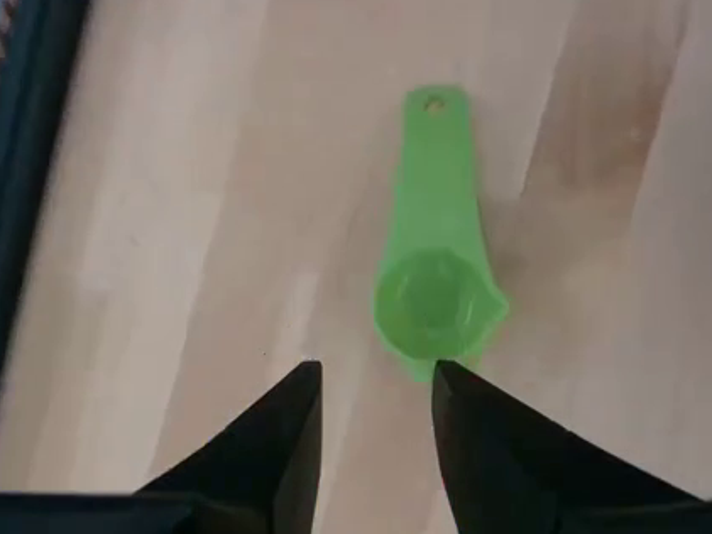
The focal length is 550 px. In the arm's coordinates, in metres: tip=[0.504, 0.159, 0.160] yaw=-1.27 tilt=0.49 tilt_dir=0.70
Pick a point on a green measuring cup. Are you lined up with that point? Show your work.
Green measuring cup: at (438, 299)
Spot straight below the gripper: (414, 359)
Error right in the picture ≈ 0.012 m
Error up in the picture ≈ 0.028 m
Picture right, in the arm's axes = (cos(yaw), sin(yaw)) = (cos(-1.27), sin(-1.27)) = (0.296, -0.955)
Picture up, in the arm's axes = (-sin(yaw), cos(yaw)) = (0.955, 0.296)
Move = error right * picture right + error up * picture up = 0.012 * (0.296, -0.955) + 0.028 * (0.955, 0.296) = (0.030, -0.003) m
Goal = tip + move = (0.504, 0.159) + (0.030, -0.003) = (0.534, 0.156) m
Distance to move = sqrt(0.030^2 + (-0.003)^2) = 0.030 m
Lined up (within 0.02 m)? 0.030 >= 0.02, so no
